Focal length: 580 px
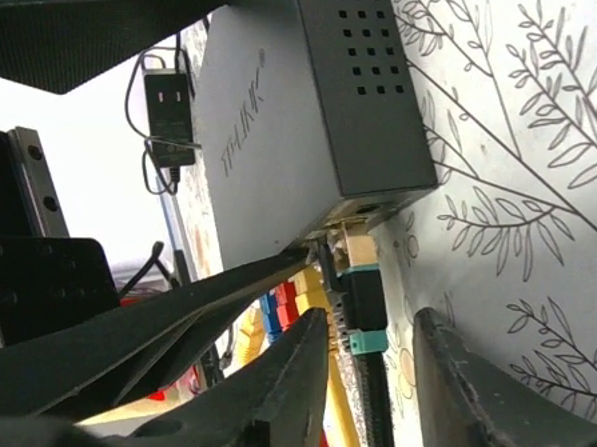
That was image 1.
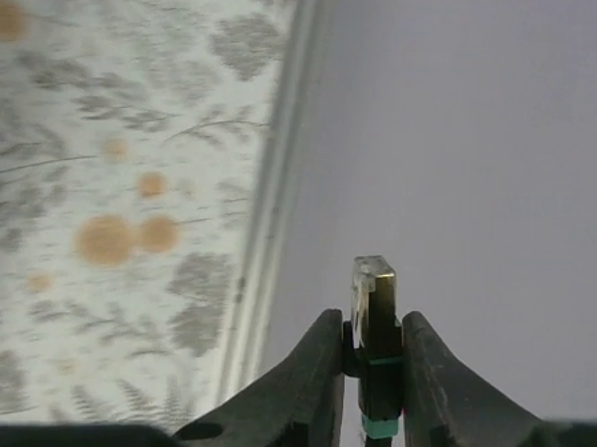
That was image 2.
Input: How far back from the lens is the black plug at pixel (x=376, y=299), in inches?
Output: It's roughly 4.8 in from the lens.
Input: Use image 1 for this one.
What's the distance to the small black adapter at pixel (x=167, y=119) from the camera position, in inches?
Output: It's 18.3 in away.
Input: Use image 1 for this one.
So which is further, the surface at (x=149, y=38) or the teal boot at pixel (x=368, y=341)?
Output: Looks like the surface at (x=149, y=38).
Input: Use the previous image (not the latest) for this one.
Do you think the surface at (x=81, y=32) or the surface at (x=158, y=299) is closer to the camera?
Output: Looks like the surface at (x=158, y=299).
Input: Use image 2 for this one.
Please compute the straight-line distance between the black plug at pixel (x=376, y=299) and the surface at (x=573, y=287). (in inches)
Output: About 10.0 in apart.
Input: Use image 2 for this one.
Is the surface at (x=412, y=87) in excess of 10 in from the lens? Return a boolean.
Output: True
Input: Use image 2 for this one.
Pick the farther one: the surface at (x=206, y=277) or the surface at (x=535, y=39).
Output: I'd go with the surface at (x=206, y=277).
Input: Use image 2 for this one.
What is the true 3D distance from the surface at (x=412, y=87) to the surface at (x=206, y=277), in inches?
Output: It comes to 9.1 in.
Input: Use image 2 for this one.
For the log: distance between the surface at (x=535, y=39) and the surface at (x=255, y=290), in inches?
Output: That's roughly 12.1 in.
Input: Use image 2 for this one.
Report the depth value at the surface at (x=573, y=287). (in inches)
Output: Roughly 12.9 in.
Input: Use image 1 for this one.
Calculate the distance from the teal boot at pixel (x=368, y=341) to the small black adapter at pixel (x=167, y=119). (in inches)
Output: About 14.0 in, straight-line.
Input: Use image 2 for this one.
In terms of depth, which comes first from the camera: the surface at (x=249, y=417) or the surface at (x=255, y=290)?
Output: The nearer one is the surface at (x=249, y=417).
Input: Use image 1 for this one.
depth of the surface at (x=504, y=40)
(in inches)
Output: Roughly 4.2 in.
